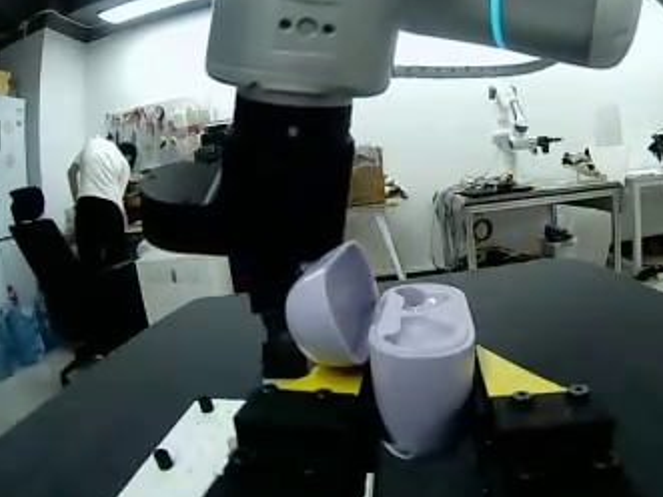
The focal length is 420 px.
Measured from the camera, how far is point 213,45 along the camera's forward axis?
0.567 feet

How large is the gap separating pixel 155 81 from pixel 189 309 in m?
3.272

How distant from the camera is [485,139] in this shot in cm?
286.6

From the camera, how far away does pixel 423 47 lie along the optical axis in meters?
2.855

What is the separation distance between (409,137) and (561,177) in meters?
1.134

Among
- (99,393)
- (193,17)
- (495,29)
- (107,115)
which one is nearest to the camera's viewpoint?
(495,29)

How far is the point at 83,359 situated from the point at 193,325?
2.160 meters

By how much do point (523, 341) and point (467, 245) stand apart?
1916 mm

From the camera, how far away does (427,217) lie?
3.020 meters

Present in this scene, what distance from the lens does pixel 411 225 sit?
304.8cm

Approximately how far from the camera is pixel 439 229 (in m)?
3.006

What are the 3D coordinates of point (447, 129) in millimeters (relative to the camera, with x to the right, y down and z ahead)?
(833, -866, 2904)

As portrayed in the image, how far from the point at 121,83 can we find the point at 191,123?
0.955m

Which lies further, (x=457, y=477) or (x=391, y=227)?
(x=391, y=227)

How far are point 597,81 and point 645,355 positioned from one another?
3.290m

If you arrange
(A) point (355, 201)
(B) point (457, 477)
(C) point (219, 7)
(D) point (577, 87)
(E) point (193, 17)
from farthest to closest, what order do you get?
(E) point (193, 17), (D) point (577, 87), (A) point (355, 201), (B) point (457, 477), (C) point (219, 7)

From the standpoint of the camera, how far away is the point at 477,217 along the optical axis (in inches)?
111.31

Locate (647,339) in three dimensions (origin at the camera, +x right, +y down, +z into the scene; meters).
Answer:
(0.288, 0.098, 0.310)

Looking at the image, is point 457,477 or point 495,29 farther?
point 457,477

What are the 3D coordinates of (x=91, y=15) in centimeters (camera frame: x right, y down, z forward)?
(-238.9, -197.7, 304.0)

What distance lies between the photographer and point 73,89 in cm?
324.0

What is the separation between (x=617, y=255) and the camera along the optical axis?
7.144ft
